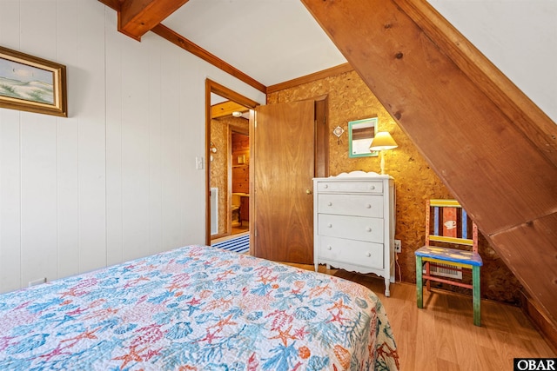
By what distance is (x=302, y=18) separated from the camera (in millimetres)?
1938

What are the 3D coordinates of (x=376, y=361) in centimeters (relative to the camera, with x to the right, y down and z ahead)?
(38, 68, 87)

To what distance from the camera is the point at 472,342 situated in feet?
4.69

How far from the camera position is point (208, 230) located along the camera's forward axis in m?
2.42

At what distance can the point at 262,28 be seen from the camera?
2.08 metres

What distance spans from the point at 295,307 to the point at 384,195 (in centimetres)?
159

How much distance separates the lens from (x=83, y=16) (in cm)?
161

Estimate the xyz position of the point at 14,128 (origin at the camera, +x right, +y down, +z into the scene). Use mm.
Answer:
(-1553, -338, 1322)

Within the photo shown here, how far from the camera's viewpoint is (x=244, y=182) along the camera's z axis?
241 inches

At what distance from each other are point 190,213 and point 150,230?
0.40 metres

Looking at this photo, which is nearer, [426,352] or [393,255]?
[426,352]

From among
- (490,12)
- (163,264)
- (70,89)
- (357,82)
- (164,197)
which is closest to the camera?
(490,12)

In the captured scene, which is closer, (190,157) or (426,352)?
(426,352)

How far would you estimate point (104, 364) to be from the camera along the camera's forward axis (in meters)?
0.53

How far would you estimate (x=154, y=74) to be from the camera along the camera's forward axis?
6.57 ft

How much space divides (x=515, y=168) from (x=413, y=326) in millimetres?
1577

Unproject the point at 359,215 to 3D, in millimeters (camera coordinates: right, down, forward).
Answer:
(780, 284, 2156)

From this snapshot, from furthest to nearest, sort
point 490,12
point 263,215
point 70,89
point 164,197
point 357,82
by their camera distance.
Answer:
point 263,215, point 357,82, point 164,197, point 70,89, point 490,12

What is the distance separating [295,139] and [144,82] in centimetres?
172

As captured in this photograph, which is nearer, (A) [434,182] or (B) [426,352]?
(B) [426,352]

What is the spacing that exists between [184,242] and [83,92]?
4.73ft

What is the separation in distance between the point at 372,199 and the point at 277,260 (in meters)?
1.55

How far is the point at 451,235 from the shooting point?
6.71 ft
